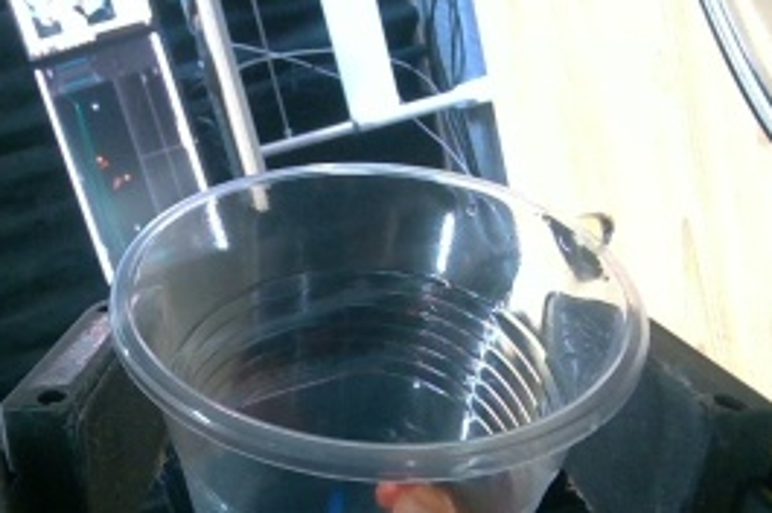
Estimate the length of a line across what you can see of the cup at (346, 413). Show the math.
Actual size ≈ 4.9 cm
Edge pixels: (164, 413), (610, 413)
Size in the image = 610 − 164 = 446 px
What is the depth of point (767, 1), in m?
0.114
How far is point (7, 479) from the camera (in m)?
0.069
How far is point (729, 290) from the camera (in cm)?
31.0
